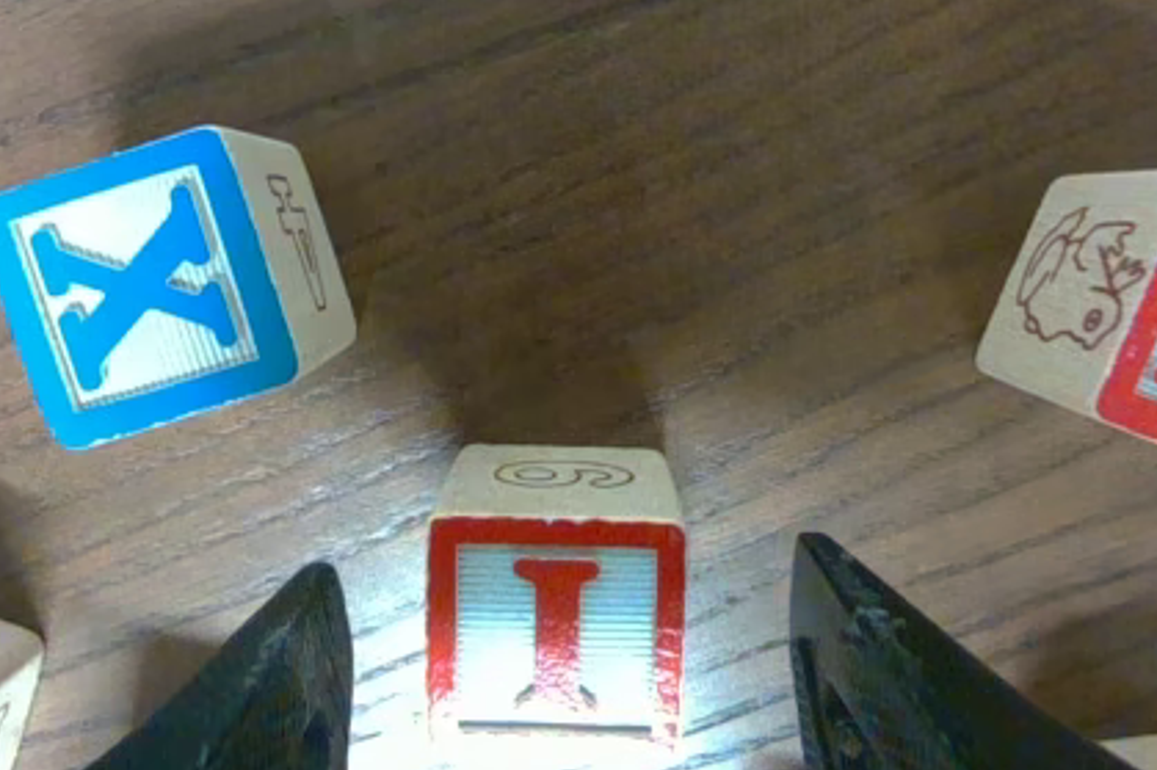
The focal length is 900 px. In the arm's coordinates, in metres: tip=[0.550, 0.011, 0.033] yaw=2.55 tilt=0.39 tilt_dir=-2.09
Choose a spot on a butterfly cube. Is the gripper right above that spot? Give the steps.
Butterfly cube: pixel (556, 525)
Going straight down, the gripper lands at: (543, 609)
Gap right in the picture ≈ 0.001 m
Gap up in the picture ≈ 0.011 m
Picture right, in the arm's axes = (cos(yaw), sin(yaw)) = (cos(2.55), sin(2.55)) = (-0.830, 0.558)
Picture up, in the arm's axes = (-sin(yaw), cos(yaw)) = (-0.558, -0.830)
Move = gap right * picture right + gap up * picture up = 0.001 * (-0.830, 0.558) + 0.011 * (-0.558, -0.830) = (-0.007, -0.009) m
Target = tip + move = (0.550, 0.011) + (-0.007, -0.009) = (0.543, 0.002) m
Distance to move = sqrt((-0.007)^2 + (-0.009)^2) = 0.011 m
Lined up (within 0.02 m)? 0.011 < 0.02, so yes
